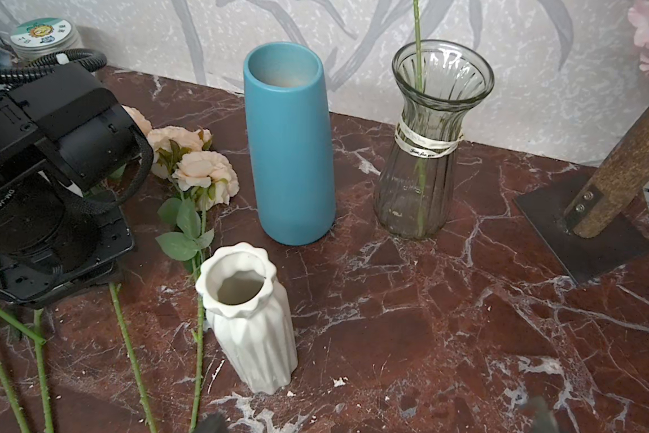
<question>Say the marble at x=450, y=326 is blown rightward. Does it drift toward the middle or the edge of the image?</question>
<answer>the edge</answer>
<question>If this photo were printed across a two-page spread, which page would the marble be on, left or right?</question>
<answer>right</answer>
<question>To tap the teal cylinder vase on the edge farthest from the gripper, which edge should the gripper aim for, right or left as seen by the camera?</question>
<answer>left</answer>
